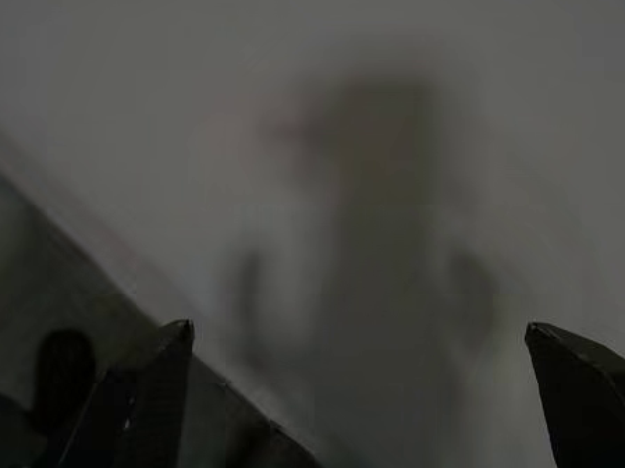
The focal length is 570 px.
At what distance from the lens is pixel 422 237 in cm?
22.4

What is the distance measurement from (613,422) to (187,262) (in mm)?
171

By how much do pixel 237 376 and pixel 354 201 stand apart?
83mm

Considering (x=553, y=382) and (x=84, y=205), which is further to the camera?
(x=84, y=205)

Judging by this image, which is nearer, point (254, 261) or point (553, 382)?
point (553, 382)

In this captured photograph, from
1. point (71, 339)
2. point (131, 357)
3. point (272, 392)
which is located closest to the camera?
point (131, 357)

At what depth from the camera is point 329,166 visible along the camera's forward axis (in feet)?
0.758

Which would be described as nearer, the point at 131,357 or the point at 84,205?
the point at 131,357

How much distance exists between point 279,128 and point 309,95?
1.9 cm

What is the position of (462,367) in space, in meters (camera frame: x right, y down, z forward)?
(0.056, 0.049, 0.208)

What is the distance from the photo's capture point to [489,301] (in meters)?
0.216

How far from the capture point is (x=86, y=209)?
0.763ft

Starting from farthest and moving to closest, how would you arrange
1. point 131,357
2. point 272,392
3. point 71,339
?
point 71,339 → point 272,392 → point 131,357

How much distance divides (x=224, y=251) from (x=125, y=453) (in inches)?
6.12

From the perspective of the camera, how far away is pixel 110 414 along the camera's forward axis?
7.5cm

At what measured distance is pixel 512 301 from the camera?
21.6 cm

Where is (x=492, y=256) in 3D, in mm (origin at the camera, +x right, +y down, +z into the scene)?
(70, 9, 222)

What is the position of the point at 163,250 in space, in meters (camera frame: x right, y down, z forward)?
(-0.060, 0.007, 0.227)

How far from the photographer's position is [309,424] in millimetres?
209

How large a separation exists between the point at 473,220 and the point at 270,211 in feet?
0.266

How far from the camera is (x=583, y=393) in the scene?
0.090m

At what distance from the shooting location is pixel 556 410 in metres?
0.104

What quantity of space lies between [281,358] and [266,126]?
0.094 m
